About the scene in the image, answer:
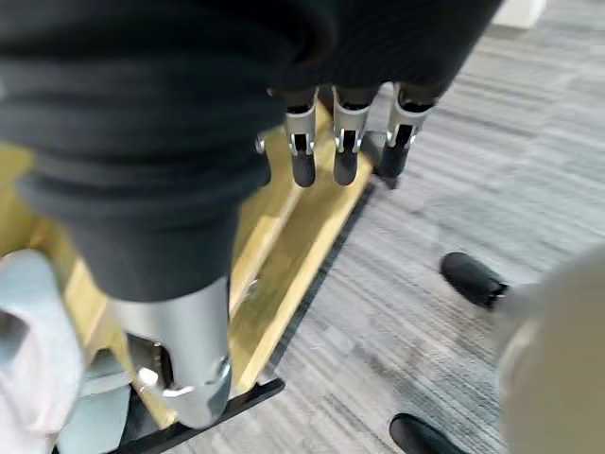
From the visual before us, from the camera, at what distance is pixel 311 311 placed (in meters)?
0.697

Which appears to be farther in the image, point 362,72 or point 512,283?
point 512,283

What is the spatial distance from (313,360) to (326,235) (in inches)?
11.57

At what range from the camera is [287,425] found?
679 mm

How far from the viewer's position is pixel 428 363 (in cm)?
56.5

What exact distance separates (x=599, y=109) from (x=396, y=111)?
24.98 inches

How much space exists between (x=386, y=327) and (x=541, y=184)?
1.249 ft

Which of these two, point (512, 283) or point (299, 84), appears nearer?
point (299, 84)

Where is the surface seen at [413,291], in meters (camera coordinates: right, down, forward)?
(0.251, 0.098, 0.599)

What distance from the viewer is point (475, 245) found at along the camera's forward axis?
56.3 cm

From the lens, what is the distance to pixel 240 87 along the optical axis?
0.048 meters

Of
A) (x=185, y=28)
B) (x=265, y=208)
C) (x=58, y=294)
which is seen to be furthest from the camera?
(x=265, y=208)

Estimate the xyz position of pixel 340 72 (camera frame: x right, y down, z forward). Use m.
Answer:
(0.012, -0.039, 0.068)

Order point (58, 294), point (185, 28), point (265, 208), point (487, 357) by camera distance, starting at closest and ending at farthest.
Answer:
point (185, 28) → point (58, 294) → point (265, 208) → point (487, 357)

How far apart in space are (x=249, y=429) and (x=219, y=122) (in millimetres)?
832

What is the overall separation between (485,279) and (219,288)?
0.574 metres

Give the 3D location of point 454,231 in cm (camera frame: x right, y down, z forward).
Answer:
(32.3, -2.3, 58.3)

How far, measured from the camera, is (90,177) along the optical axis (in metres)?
0.044

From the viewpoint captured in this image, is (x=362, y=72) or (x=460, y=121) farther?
(x=460, y=121)

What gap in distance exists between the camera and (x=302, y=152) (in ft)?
0.503

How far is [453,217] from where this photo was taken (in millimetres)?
588

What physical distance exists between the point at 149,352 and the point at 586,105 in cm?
75.7

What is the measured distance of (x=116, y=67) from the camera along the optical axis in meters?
0.038
